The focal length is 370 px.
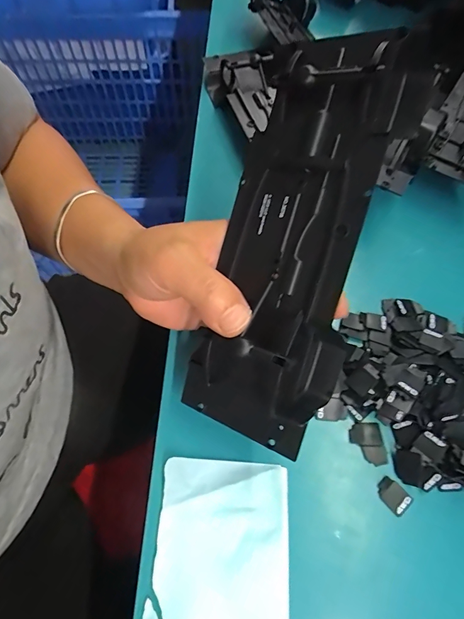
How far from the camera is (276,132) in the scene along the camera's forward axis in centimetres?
18.2

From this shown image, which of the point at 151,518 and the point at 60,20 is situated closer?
the point at 151,518

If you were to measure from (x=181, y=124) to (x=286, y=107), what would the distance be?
1.104 metres

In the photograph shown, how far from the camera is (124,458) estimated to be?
1.500ft

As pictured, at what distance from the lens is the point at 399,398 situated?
217mm

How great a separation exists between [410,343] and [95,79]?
1.155 meters

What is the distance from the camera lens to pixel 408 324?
0.827 ft

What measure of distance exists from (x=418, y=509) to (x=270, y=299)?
148 mm

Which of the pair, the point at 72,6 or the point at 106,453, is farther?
the point at 72,6

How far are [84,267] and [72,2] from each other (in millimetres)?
993

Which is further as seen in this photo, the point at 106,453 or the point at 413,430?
the point at 106,453

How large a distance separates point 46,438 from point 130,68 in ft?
3.453

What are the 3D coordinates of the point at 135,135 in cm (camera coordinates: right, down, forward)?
(-31.1, -56.1, 119.1)

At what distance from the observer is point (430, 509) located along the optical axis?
0.677ft

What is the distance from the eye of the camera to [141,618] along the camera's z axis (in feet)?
0.585

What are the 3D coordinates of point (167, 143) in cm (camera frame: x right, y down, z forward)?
(-21.0, -53.3, 119.3)

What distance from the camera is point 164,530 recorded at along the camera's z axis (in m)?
0.195

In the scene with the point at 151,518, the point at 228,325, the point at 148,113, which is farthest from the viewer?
the point at 148,113

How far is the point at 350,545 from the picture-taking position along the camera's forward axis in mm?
200

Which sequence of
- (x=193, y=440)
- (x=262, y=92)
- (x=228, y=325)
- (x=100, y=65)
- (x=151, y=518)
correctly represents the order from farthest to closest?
(x=100, y=65) → (x=262, y=92) → (x=193, y=440) → (x=151, y=518) → (x=228, y=325)

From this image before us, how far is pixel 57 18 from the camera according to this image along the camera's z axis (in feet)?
2.994

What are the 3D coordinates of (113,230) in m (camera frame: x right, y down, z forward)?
(-0.076, -0.050, 0.233)

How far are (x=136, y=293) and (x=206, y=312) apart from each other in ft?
0.200
